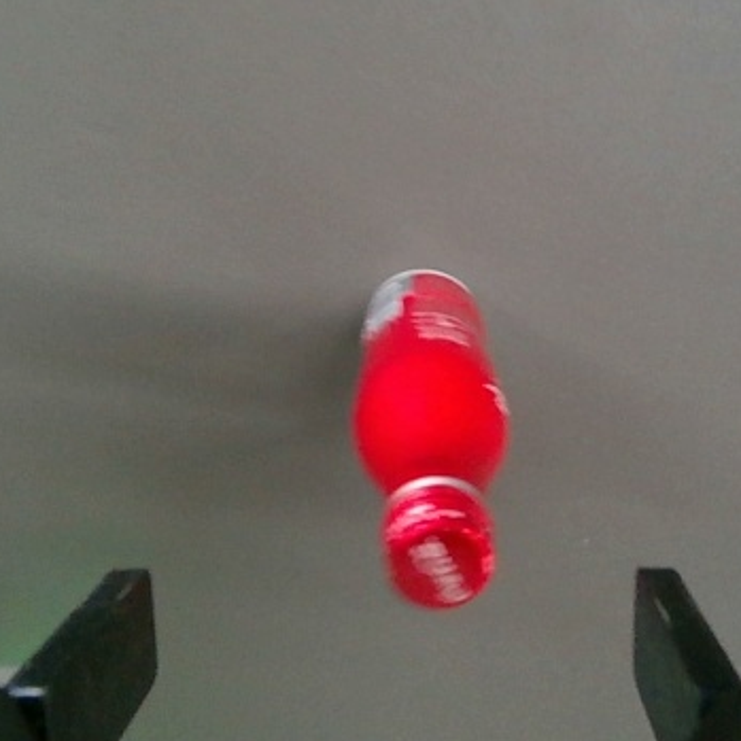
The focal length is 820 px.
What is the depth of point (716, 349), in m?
0.388
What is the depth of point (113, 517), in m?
0.393
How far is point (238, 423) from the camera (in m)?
0.384
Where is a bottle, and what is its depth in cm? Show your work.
Position in the image: (429, 419)
Edge pixels: (355, 431), (503, 446)
Size in pixels = sqrt((503 - 355)^2 + (446 - 431)^2) = 149 px
Real size: about 4.7 cm
Depth = focal length * real size / size in pixels = 820 * 4.7 / 149 = 25.9 cm
